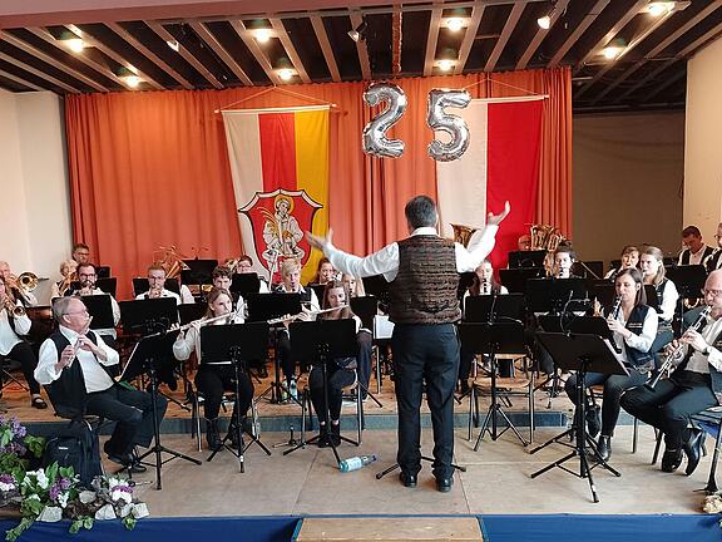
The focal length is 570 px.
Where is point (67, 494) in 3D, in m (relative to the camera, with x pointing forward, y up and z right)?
(3.27, -1.29, -1.70)

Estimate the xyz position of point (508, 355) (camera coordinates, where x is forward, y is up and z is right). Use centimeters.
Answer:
(477, -70, 121)

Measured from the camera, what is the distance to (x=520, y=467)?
3960 millimetres

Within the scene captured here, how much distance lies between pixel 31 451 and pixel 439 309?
2.72 m

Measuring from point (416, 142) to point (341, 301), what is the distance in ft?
14.9

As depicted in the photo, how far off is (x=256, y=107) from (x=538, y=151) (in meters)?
4.19

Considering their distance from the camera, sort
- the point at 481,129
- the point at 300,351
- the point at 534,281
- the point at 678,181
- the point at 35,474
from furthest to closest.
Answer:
the point at 678,181
the point at 481,129
the point at 534,281
the point at 300,351
the point at 35,474

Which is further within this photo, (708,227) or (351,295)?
(708,227)

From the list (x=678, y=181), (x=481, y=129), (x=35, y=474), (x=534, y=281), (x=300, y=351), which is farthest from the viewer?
(x=678, y=181)

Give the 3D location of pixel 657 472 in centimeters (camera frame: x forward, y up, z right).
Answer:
(386, -133, 196)

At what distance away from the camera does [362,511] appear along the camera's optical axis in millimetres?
3401

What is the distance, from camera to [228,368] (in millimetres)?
4449

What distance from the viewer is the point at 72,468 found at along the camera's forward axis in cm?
336

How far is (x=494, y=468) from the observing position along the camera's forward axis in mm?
3943

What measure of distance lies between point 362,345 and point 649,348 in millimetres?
2113

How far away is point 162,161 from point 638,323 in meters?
7.18

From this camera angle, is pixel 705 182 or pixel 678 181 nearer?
pixel 705 182

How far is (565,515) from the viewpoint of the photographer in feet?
10.7

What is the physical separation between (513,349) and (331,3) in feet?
11.5

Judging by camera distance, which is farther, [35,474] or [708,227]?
[708,227]

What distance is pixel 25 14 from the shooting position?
16.8ft

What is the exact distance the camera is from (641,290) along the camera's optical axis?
164 inches

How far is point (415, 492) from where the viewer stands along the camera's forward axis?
361cm
